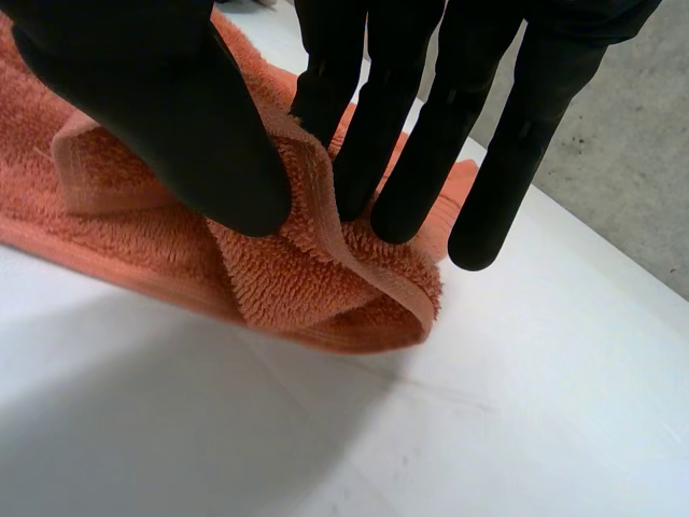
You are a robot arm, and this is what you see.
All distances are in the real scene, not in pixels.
<question>How much is the distance from the spot at (33, 355) to the spot at (529, 350)?</question>
<answer>9.0 inches</answer>
<question>Which is at less depth: the spot at (529, 350) or the spot at (33, 355)?</question>
<answer>the spot at (33, 355)</answer>
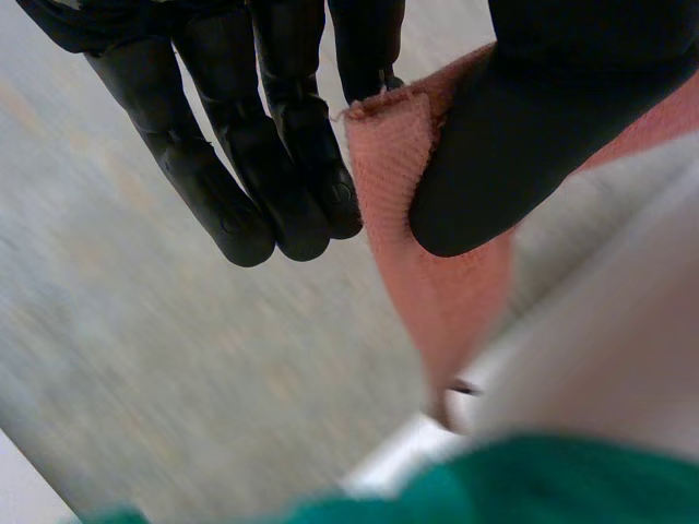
<question>How much is the distance from the spot at (462, 44) to the spot at (109, 379)?</question>
<answer>25.1 inches</answer>
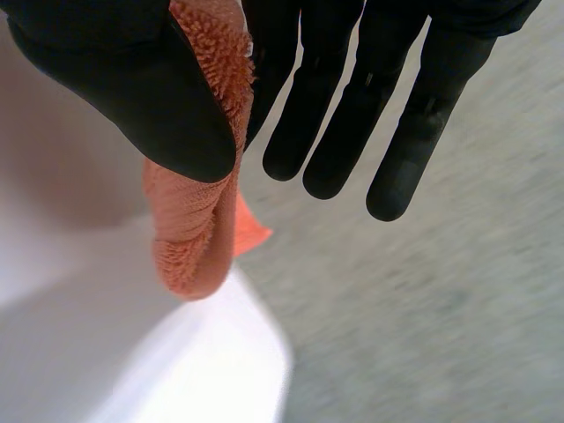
<question>How much is the distance from the spot at (357, 377) to the spot at (504, 278)?</question>
<answer>11.0 inches</answer>
